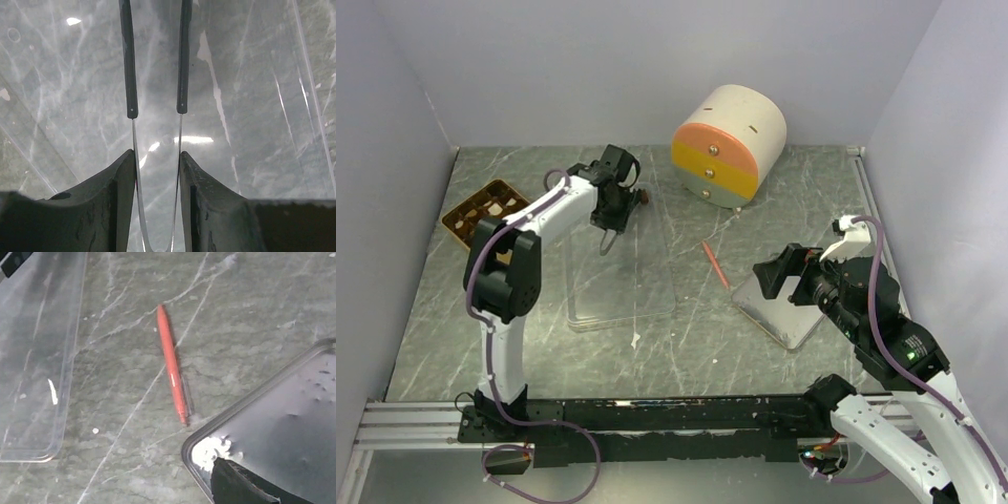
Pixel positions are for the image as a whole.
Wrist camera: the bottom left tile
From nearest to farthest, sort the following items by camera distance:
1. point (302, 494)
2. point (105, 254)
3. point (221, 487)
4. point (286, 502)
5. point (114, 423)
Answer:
1. point (286, 502)
2. point (221, 487)
3. point (302, 494)
4. point (114, 423)
5. point (105, 254)

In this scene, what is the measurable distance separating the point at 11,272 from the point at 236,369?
0.305 metres

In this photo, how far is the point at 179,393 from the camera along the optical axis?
42.8cm

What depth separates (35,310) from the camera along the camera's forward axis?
535 mm

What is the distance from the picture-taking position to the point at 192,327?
18.21 inches

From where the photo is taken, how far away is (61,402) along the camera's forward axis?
471 mm

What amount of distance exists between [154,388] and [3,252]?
0.853ft

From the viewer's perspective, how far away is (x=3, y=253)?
1.659 feet

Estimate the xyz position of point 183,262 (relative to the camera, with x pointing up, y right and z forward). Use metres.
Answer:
(0.131, 0.015, 0.499)

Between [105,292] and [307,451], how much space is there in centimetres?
29.2

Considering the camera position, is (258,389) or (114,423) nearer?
(258,389)

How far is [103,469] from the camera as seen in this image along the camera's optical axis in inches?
16.74

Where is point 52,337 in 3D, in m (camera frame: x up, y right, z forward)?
(0.050, -0.144, 0.509)

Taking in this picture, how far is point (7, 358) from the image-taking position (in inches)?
20.36

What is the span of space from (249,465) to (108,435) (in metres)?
0.147

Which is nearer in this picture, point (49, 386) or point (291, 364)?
point (291, 364)

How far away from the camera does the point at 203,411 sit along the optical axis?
423mm

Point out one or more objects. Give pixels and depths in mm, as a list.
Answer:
- table (92, 484): 422 mm
